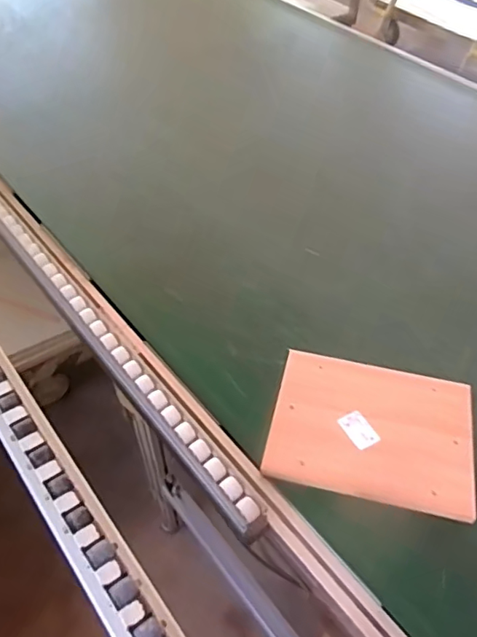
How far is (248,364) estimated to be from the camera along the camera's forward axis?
3.181 feet

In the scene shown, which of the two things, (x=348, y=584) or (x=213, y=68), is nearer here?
(x=348, y=584)

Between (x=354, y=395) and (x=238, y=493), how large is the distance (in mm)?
256

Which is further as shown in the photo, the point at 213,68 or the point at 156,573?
the point at 213,68

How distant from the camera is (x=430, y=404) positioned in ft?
2.708

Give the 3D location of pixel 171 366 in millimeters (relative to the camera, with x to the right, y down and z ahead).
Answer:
(-119, 86, 946)

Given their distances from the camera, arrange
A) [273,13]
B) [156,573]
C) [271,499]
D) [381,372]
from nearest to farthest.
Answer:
[271,499]
[381,372]
[156,573]
[273,13]

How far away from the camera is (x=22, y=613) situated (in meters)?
1.287

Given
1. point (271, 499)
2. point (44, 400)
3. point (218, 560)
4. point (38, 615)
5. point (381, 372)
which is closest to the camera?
point (271, 499)

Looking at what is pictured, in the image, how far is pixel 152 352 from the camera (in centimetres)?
94.4

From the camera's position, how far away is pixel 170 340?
0.974m

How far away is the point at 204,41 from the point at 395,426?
2087 mm

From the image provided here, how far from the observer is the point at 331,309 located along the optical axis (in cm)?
100.7

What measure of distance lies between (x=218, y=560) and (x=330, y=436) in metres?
0.522

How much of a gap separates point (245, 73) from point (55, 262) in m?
1.620

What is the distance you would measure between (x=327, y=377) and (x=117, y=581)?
44.8 centimetres

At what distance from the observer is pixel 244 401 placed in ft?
3.007

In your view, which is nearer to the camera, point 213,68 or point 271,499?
point 271,499

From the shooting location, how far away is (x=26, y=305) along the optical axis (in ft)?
5.345

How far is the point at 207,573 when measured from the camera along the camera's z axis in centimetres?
143.3

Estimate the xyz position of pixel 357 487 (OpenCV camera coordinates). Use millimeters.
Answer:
(173, 244, 752)

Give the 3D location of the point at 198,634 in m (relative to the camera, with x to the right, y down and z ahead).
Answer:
(-0.106, 0.833, 1.370)

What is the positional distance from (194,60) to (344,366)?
6.446ft
